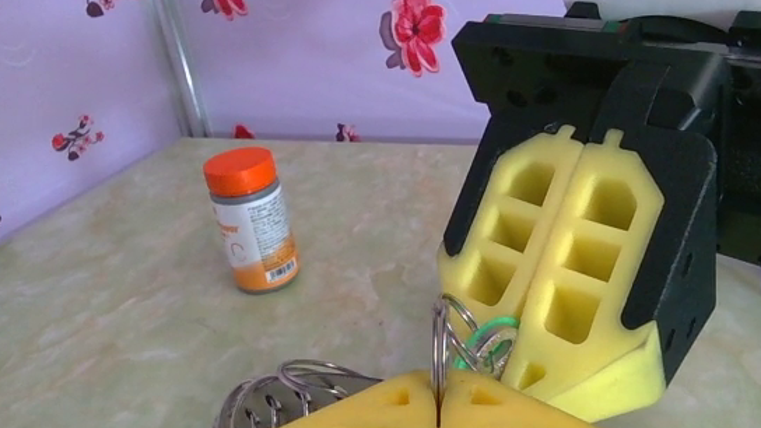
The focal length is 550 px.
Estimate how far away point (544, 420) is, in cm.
7.3
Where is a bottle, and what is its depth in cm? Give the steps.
Position in the image: (241, 176)
Edge pixels: (234, 150), (272, 289)
Size in pixels = √((272 - 234)² + (289 - 150)²) = 144 px
Physical size ≈ 11.4 cm
Distance from the camera = focal length · physical size / size in pixels = 550 · 11.4 / 144 = 43.5 cm
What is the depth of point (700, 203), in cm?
10.2
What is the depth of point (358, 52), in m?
0.73
